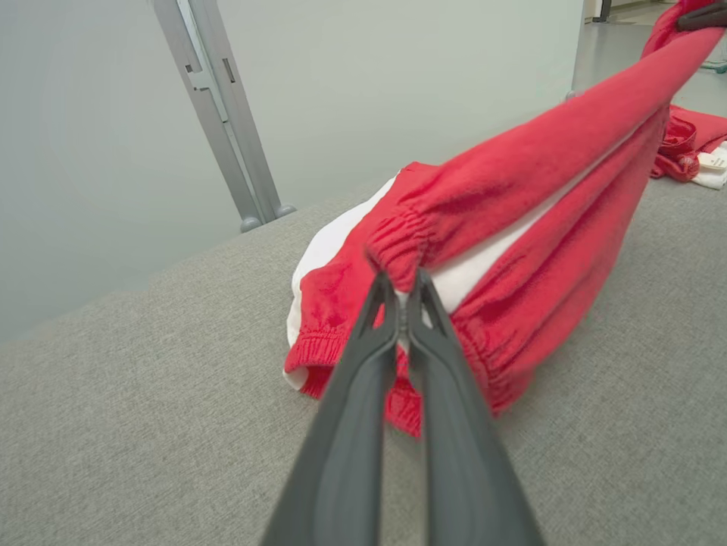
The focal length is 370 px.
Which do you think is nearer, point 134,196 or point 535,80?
point 134,196

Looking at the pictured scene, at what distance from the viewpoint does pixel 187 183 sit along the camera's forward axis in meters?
0.63

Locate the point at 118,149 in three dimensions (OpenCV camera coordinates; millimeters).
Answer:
(-362, -183, 557)

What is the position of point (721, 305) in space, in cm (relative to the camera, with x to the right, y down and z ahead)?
(24.8, 2.3, 23.2)

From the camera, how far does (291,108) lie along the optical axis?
654 mm

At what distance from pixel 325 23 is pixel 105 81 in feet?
1.14

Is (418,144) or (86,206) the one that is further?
(418,144)

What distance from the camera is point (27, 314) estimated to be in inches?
23.34

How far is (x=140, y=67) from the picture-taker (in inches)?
20.62

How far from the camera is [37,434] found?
0.24m

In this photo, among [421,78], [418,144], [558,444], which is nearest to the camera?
[558,444]

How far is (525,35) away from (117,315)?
101.4cm

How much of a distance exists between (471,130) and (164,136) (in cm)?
67.9

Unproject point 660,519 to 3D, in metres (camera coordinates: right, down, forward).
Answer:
(0.135, 0.113, 0.156)

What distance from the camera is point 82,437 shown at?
231 mm

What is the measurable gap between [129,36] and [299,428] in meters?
0.58

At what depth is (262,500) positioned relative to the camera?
18.6 centimetres

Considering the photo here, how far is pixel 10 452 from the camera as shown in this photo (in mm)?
233

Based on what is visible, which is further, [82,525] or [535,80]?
[535,80]

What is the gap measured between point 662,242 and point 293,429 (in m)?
0.31

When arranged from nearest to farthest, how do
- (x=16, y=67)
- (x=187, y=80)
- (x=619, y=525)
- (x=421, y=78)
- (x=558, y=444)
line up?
1. (x=619, y=525)
2. (x=558, y=444)
3. (x=16, y=67)
4. (x=187, y=80)
5. (x=421, y=78)

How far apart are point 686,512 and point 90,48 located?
73.2cm

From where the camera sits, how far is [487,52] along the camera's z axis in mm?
817
